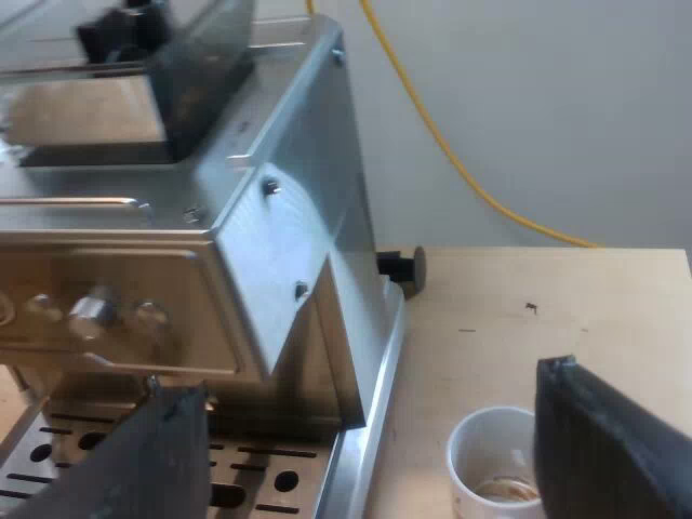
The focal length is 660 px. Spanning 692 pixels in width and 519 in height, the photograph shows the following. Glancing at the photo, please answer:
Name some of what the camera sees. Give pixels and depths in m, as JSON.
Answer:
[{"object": "white cup", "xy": [492, 471], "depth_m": 0.503}, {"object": "slotted drip tray", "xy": [270, 465], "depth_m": 0.518}]

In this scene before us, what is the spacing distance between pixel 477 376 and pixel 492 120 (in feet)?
2.16

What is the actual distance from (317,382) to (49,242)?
0.26 metres

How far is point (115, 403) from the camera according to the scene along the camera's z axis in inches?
23.29

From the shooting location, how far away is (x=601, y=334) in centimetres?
65.1

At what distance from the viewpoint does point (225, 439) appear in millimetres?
544

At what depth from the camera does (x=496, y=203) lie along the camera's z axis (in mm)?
1262

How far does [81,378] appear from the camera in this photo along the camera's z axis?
1.896ft

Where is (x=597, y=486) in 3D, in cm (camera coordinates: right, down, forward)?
(3.3, 2.9, 9.1)

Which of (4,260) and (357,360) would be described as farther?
(357,360)

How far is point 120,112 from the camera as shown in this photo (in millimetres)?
325

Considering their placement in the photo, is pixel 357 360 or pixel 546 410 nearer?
pixel 546 410

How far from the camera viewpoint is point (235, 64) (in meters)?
0.40

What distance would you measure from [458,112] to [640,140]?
12.23 inches

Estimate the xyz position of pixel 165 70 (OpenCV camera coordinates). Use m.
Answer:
(-0.088, -0.093, 0.308)

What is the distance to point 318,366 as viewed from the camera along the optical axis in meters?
0.51

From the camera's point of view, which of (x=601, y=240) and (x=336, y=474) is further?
(x=601, y=240)

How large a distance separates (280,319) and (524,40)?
2.843 feet
